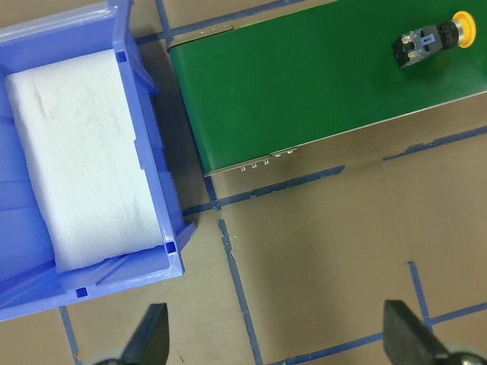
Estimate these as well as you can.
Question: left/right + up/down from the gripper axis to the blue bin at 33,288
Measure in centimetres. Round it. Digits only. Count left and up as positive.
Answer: [25, -9]

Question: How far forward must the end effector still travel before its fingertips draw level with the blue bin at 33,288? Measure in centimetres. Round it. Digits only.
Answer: 23

